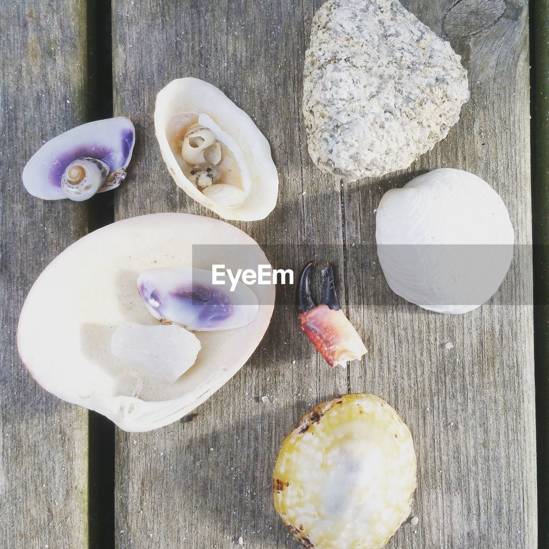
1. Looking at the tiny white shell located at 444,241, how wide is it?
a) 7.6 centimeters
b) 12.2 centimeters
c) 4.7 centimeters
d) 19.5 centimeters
c
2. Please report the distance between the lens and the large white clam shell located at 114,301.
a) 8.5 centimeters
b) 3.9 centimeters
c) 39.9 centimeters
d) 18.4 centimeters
d
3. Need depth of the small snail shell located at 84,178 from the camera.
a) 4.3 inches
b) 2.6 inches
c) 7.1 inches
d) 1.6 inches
c
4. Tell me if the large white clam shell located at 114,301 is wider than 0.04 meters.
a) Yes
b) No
a
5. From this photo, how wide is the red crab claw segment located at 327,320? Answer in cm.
1.4 centimeters
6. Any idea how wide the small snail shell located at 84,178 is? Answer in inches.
0.7 inches
